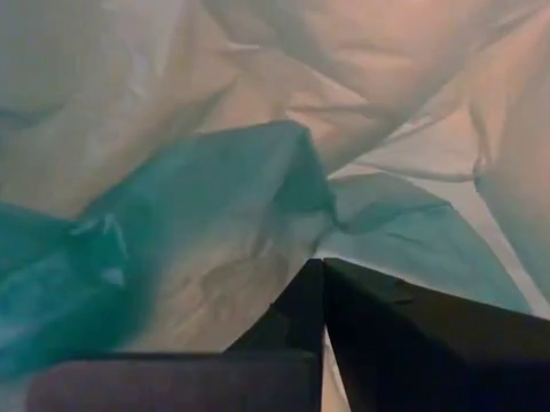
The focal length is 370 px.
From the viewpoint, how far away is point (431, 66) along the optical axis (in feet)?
0.678

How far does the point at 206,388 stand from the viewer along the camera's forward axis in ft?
0.118

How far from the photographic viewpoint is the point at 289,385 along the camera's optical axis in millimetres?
36

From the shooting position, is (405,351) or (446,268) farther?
(446,268)

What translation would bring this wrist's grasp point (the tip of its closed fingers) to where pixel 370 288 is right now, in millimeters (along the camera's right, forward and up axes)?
(7, -30, 1)

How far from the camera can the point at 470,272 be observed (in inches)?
8.11

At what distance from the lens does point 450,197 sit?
210mm

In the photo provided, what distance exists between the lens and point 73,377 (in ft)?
0.118

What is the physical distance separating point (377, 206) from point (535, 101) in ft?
0.325

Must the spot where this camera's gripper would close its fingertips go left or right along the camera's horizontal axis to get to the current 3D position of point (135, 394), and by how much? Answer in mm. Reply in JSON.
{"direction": "left", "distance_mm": 27}

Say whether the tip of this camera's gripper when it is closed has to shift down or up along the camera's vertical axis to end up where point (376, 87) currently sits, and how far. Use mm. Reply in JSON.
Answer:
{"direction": "up", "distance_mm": 89}

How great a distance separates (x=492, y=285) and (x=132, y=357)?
21.9 centimetres

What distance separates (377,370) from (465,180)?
0.580 feet

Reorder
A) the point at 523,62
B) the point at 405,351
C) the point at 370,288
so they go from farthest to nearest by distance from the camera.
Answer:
the point at 523,62 > the point at 370,288 > the point at 405,351

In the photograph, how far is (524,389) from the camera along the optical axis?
3.5 centimetres

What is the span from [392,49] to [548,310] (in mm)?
171

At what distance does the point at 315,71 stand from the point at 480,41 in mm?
92

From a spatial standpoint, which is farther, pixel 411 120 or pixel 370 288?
pixel 411 120

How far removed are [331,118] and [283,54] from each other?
0.052m

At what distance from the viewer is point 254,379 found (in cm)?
3.5

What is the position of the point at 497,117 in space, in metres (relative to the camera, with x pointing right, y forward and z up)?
(0.122, 0.198, 0.049)

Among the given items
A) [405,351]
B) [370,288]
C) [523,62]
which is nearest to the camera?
[405,351]

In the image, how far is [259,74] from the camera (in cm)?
23.7

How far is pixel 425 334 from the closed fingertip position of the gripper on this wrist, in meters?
0.056

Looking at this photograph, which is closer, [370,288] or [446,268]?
[370,288]

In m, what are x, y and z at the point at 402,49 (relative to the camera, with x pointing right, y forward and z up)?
(0.073, 0.210, 0.090)

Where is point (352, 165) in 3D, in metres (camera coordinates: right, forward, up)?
(0.047, 0.223, 0.024)
